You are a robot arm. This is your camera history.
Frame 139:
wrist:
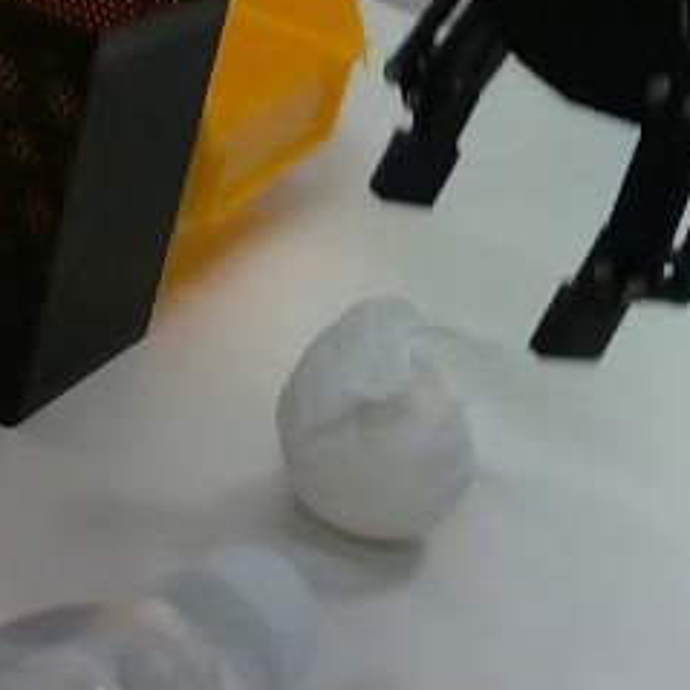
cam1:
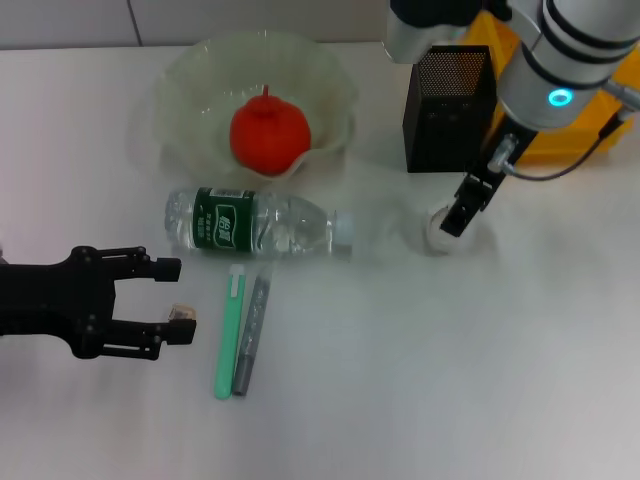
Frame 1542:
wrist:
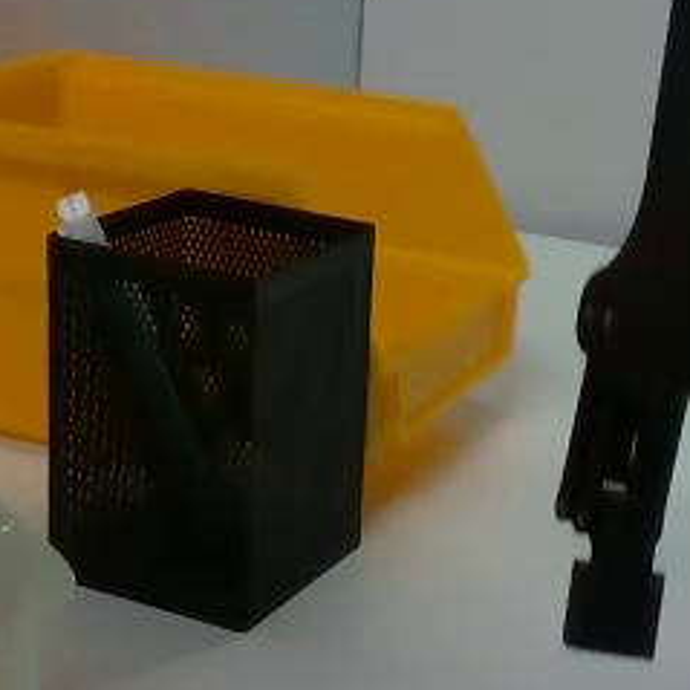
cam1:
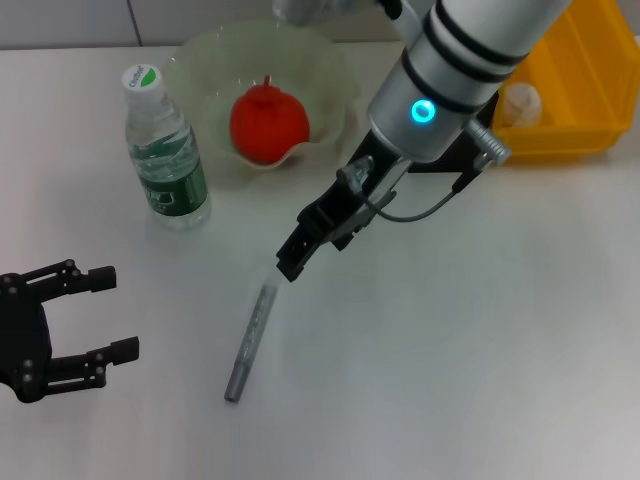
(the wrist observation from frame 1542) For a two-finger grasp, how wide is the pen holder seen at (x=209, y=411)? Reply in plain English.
About 9.6 centimetres across.
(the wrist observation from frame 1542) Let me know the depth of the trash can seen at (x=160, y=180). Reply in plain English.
Approximately 58.1 centimetres.
